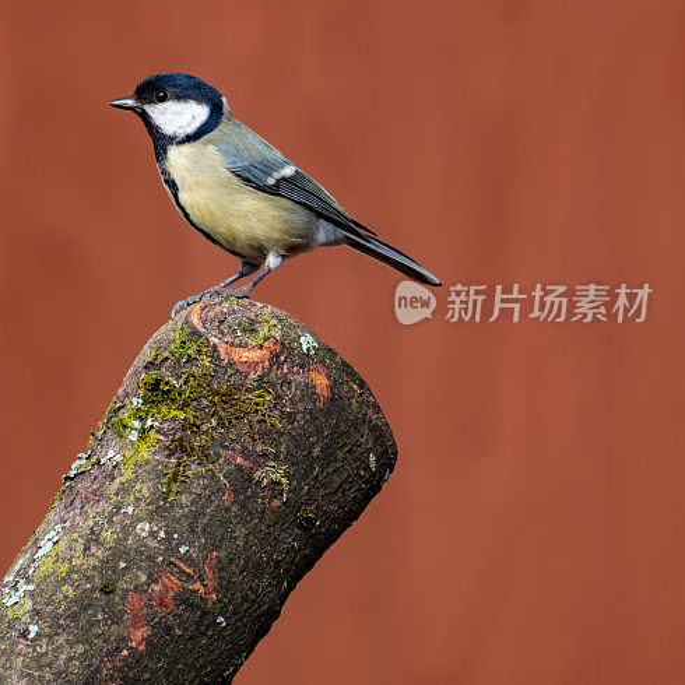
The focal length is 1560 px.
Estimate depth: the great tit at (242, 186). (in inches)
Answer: around 22.2 in
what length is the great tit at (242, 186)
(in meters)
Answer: around 0.132 m
